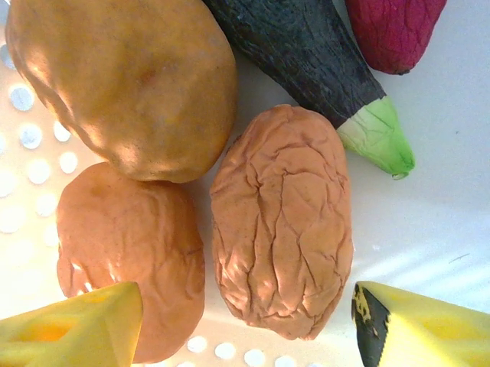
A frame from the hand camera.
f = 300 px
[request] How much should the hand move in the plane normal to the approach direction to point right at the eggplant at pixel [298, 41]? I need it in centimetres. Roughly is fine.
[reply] 2 cm right, then 7 cm up
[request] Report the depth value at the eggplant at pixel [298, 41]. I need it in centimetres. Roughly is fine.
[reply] 9 cm
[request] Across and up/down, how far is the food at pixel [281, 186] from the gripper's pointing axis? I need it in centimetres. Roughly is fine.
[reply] 1 cm right, then 3 cm up
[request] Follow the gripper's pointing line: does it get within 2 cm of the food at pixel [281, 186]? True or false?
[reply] false
